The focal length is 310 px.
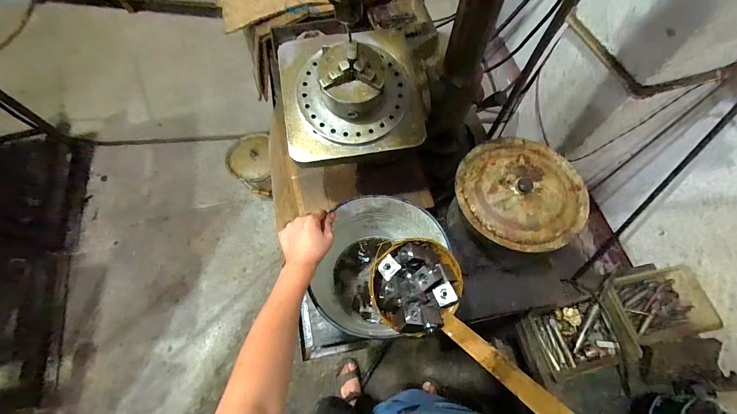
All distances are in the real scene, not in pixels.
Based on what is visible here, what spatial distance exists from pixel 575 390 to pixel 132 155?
86.83 inches

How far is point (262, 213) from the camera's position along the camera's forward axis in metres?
1.522

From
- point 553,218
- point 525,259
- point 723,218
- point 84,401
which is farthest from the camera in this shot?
point 84,401

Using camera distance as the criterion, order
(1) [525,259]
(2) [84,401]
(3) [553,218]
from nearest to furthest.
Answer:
(3) [553,218] → (1) [525,259] → (2) [84,401]

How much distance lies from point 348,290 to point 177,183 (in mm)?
1429

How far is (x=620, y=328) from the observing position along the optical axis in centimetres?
84.6

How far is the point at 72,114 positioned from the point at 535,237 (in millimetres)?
2586

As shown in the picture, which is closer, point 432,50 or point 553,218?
point 553,218

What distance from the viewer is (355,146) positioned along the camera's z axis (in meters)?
0.587

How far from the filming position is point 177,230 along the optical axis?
5.006ft

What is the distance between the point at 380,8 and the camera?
1.098 metres

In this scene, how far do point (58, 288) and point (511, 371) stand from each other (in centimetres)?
191.7

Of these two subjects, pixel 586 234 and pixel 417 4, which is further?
pixel 586 234

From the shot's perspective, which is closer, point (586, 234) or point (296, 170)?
point (296, 170)

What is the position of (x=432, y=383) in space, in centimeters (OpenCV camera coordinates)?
(25.4, 70.6, 123.9)

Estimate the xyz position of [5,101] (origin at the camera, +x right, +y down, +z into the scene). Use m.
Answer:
(-1.742, -0.508, 1.489)

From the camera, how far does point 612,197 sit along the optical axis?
1229 mm

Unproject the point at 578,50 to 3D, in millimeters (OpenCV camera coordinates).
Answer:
(630, -470, 930)

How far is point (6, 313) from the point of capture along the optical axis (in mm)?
1386

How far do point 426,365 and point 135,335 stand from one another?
1.226m

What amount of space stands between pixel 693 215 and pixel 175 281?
197.3cm

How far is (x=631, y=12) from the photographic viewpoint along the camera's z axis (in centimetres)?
75.4

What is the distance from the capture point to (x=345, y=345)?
0.734 metres
